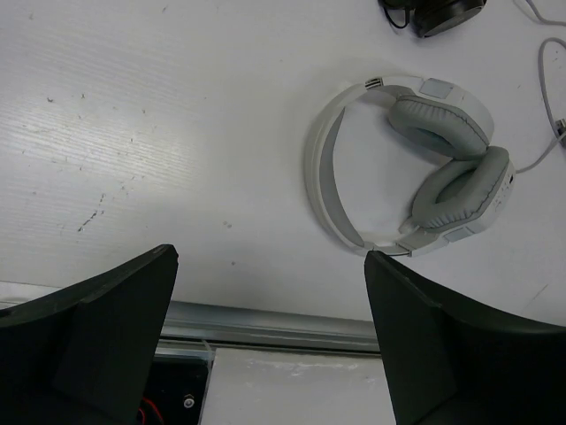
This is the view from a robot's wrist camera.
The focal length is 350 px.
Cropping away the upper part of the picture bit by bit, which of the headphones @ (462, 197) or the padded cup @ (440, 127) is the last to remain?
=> the headphones
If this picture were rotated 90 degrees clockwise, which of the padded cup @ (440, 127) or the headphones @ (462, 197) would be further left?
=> the headphones
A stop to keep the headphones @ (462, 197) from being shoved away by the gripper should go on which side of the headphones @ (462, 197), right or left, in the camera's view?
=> right
